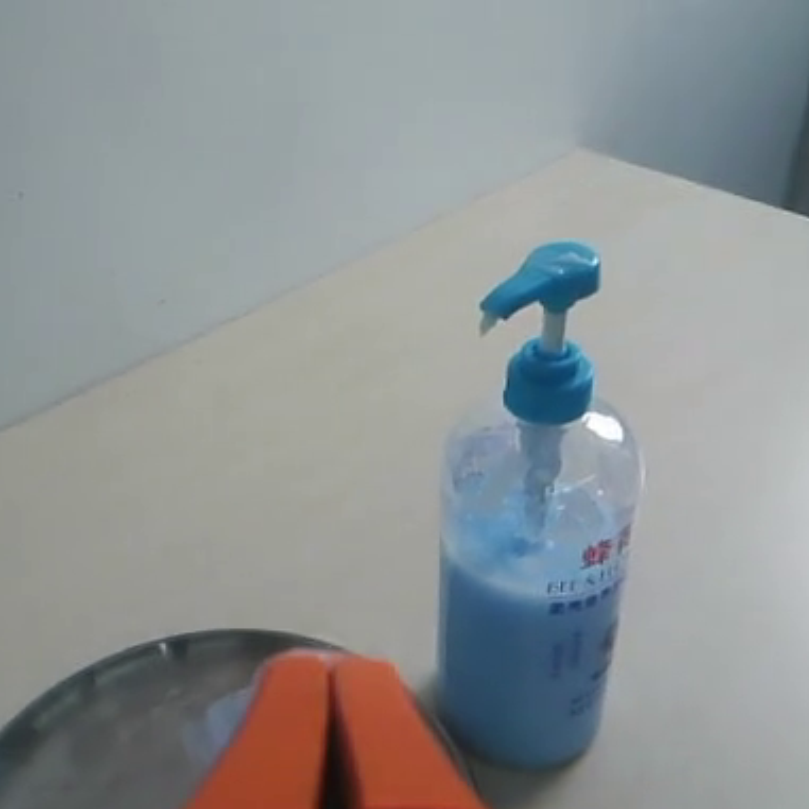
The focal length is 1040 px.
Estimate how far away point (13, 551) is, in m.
0.657
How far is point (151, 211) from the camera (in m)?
0.766
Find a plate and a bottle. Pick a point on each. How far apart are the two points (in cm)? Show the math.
Plate: at (102, 759), depth ≈ 52.5 cm
Bottle: at (540, 489), depth ≈ 43.1 cm
Gap across the image ≈ 24.3 cm
Depth gap = 52.5 − 43.1 = 9.4 cm
Total distance = √(gap across the image² + depth gap²) = √(24.3² + 9.4²) = 26.1 cm
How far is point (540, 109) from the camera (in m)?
1.029
